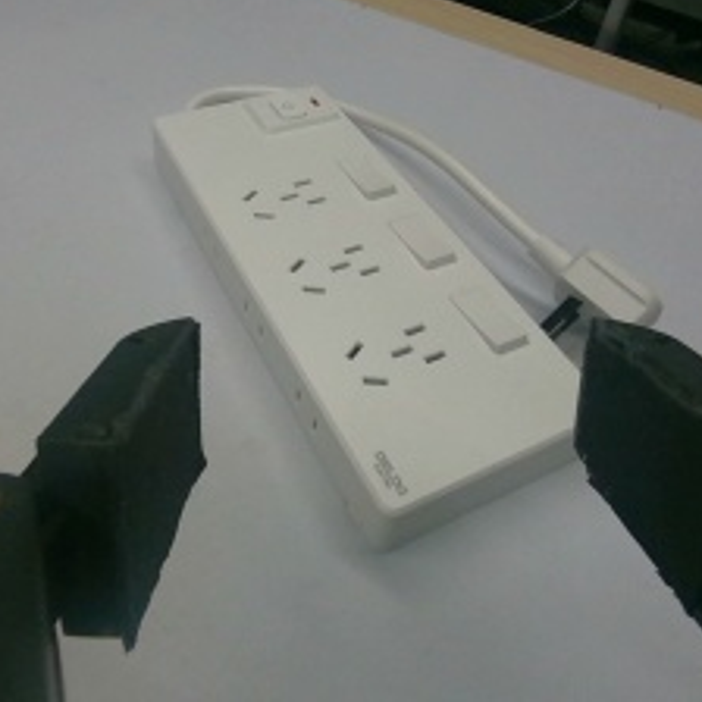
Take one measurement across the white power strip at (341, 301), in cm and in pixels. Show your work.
True span ≈ 8.7 cm
Edge pixels: (260, 347), (455, 238)
Apparent span = √((455 − 260)² + (347 − 238)²) = 223 px
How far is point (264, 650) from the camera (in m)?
0.18
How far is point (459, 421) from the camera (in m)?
0.21
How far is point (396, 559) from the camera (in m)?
0.20
